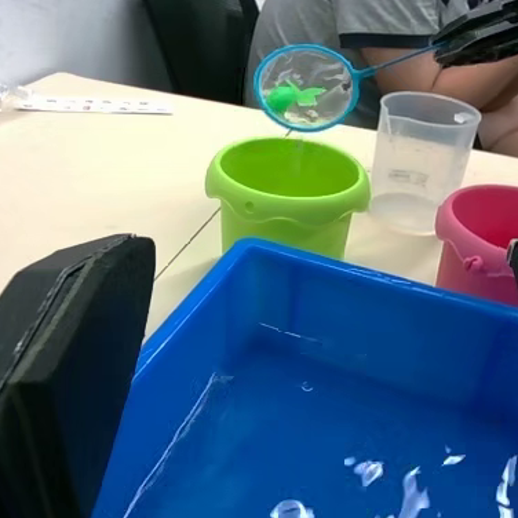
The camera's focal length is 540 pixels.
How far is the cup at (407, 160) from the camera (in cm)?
51.0
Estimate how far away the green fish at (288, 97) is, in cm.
39.1
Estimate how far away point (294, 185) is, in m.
0.442
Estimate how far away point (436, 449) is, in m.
0.286
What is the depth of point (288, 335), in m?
0.318
